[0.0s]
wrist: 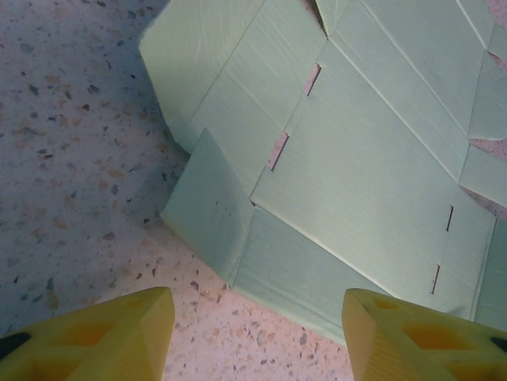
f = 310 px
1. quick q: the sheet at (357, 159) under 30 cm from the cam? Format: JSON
{"value": true}
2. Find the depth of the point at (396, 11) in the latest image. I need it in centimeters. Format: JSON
{"value_cm": 20.3}
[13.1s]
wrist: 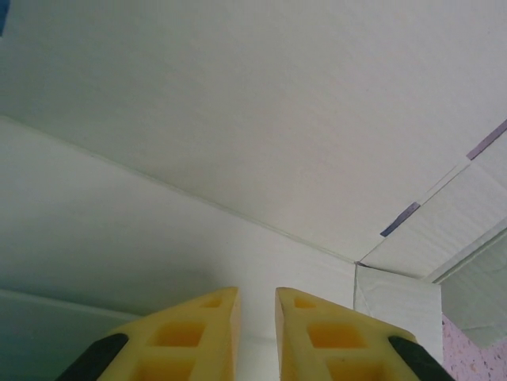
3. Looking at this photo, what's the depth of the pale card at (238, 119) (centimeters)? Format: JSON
{"value_cm": 9.5}
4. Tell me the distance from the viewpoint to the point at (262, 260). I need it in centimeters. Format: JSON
{"value_cm": 11.6}
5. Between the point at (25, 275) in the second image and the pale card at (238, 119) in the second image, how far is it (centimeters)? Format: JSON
{"value_cm": 7.0}
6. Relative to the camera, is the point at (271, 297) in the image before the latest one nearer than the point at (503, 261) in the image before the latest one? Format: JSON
{"value": true}
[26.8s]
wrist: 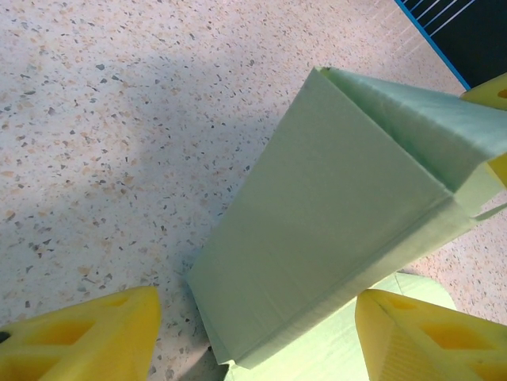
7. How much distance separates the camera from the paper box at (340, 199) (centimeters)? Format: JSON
{"value_cm": 7.1}
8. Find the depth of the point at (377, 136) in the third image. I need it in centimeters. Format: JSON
{"value_cm": 6.3}
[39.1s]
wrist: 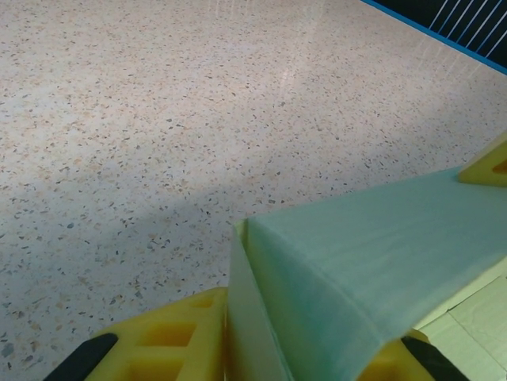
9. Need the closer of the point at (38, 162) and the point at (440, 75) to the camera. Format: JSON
{"value": "point at (38, 162)"}
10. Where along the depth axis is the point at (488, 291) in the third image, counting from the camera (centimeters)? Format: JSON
{"value_cm": 27.0}
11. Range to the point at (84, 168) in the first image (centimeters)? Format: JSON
{"value_cm": 10.0}
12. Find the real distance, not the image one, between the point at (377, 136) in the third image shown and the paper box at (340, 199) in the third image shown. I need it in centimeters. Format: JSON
{"value_cm": 1.6}
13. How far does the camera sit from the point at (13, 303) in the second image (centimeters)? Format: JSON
{"value_cm": 7.3}
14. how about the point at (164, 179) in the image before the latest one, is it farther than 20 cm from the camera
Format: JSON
{"value": false}
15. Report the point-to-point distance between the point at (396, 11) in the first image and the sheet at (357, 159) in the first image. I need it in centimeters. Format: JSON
{"value_cm": 11.3}
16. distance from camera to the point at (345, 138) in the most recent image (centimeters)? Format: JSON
{"value_cm": 27.5}
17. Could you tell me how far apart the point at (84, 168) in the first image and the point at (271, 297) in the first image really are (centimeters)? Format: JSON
{"value_cm": 9.0}
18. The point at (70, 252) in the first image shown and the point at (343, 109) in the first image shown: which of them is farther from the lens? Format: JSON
{"value": "point at (343, 109) in the first image shown"}
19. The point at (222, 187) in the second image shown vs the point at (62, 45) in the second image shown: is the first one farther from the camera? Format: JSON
{"value": true}
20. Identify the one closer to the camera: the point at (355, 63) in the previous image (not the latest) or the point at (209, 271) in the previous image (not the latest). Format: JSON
{"value": "point at (209, 271) in the previous image (not the latest)"}
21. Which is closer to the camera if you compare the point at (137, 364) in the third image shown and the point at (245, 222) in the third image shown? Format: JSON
{"value": "point at (137, 364) in the third image shown"}
